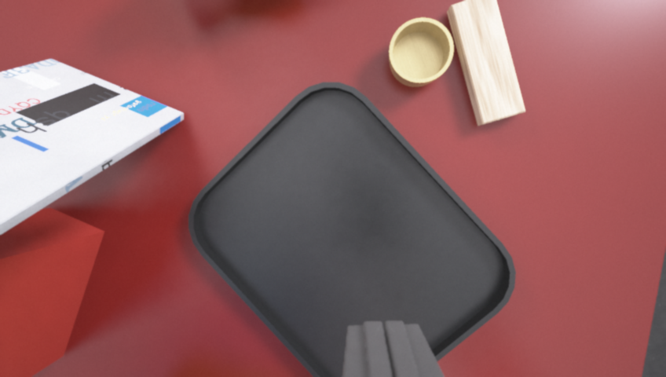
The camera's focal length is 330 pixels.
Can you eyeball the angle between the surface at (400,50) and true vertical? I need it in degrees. 90
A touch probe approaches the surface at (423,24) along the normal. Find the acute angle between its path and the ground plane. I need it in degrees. 5
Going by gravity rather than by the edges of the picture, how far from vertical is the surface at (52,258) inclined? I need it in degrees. 0
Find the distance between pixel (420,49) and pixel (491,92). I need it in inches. 1.9
